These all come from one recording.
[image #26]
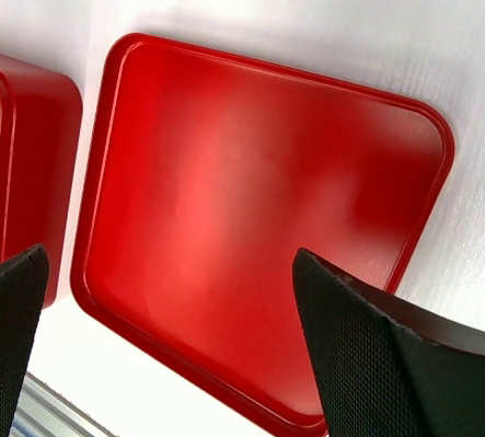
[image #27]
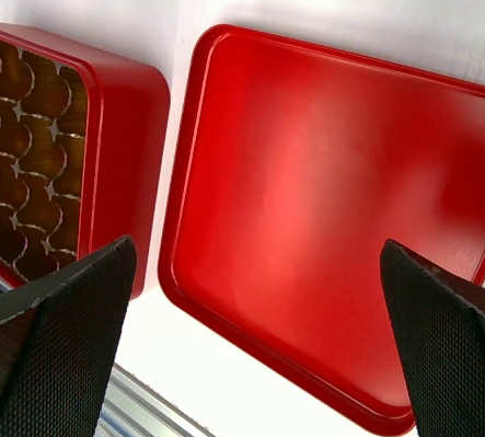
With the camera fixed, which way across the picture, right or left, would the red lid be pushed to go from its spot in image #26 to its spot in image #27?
right
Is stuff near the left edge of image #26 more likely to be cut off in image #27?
no
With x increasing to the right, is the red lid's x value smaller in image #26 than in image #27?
yes
